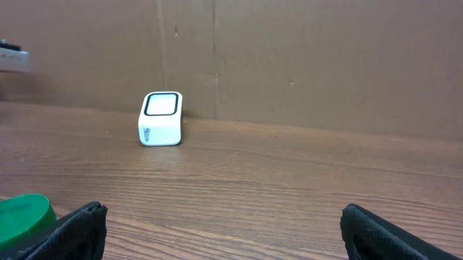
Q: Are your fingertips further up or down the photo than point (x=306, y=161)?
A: down
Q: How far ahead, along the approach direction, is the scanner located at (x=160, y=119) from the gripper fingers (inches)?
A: 15.4
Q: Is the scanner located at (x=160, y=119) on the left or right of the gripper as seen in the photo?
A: left
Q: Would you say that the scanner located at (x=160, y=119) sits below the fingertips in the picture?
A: no
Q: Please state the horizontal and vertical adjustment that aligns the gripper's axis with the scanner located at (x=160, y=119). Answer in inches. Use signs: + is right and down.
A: [-5.9, 4.6]
